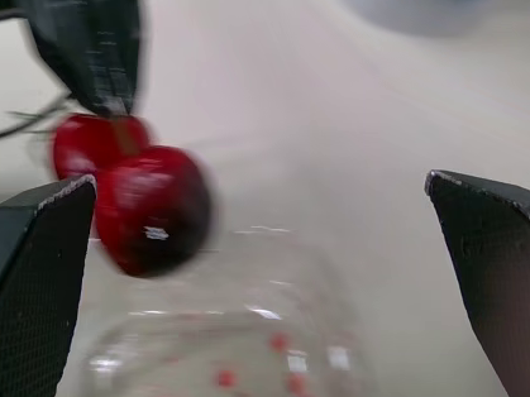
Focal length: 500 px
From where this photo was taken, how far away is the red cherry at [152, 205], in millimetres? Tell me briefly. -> The depth of the red cherry at [152, 205] is 101 millimetres.
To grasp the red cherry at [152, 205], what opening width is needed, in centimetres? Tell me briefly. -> From the image, the width of the red cherry at [152, 205] is estimated at 2.5 centimetres.
